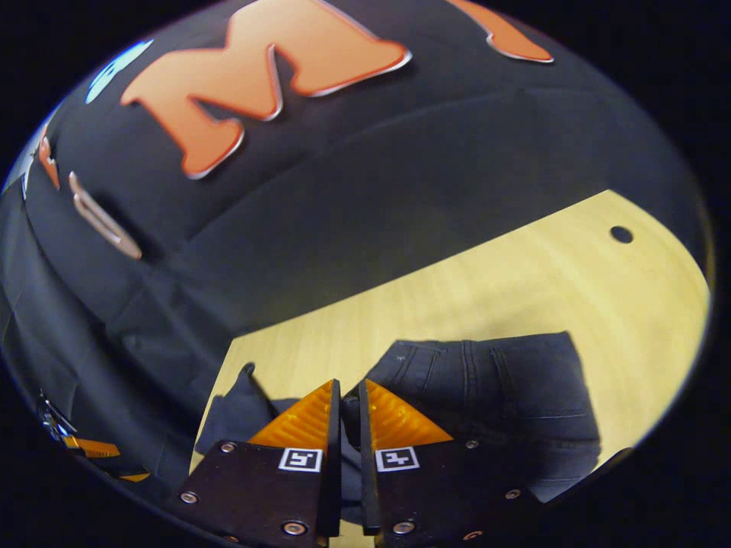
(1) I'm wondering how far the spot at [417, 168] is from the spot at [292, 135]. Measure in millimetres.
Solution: 172 millimetres
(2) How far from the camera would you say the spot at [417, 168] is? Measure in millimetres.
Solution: 303 millimetres
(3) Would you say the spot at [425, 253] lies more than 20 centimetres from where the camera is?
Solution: yes
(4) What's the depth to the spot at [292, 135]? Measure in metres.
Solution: 0.251 metres
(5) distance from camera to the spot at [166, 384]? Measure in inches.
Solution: 22.8 inches
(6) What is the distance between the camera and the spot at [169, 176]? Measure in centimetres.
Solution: 25.5 centimetres
